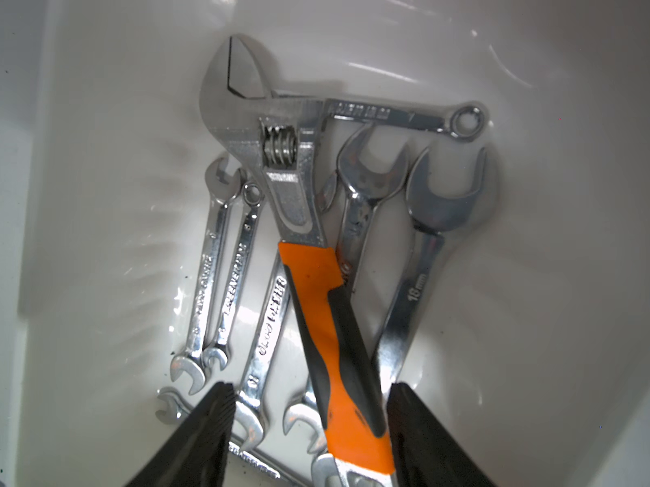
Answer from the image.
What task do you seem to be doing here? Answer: I seem to be reaching into a white bin to pick up a tool.
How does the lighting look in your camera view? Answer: The lighting is rather dim, with some bright reflections on the shiny metal and the white bin.
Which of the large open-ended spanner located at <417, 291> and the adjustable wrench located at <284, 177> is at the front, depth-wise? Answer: the adjustable wrench
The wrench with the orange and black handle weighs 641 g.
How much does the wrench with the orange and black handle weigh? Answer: It weighs 641 g.
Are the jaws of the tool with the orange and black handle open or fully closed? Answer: They look only slightly open, with a narrow gap between them.
